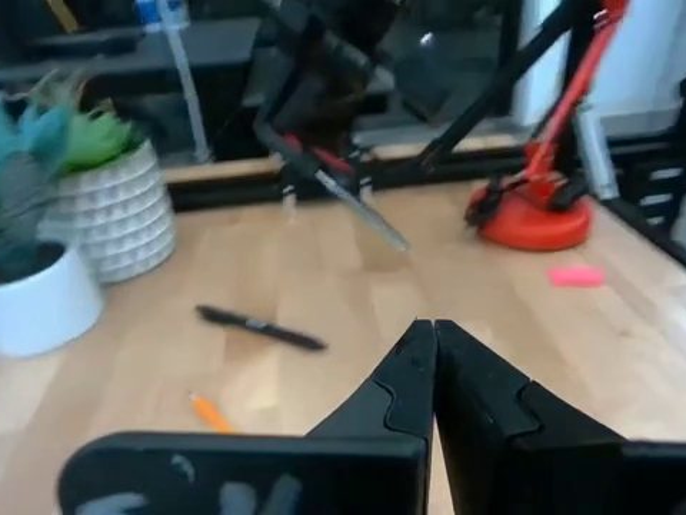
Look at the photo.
The black pen at pixel [260, 328] sits 43.0 cm from the camera.
In this image, the depth of the spot at pixel [40, 442] is roughly 35.2 cm.
Comparing the spot at pixel [376, 176] with the spot at pixel [182, 379], the nearer to the camera is the spot at pixel [182, 379].
Looking through the camera, the spot at pixel [113, 106] is about 89.2 cm away.
The segment joining the black pen at pixel [260, 328] and the spot at pixel [72, 352] has a length of 17.0 cm.
Comparing the spot at pixel [33, 248] and the spot at pixel [50, 422], the smaller distance from the camera belongs to the spot at pixel [50, 422].
The estimated distance from the spot at pixel [113, 106] to the spot at pixel [182, 379] is 69.4 cm.
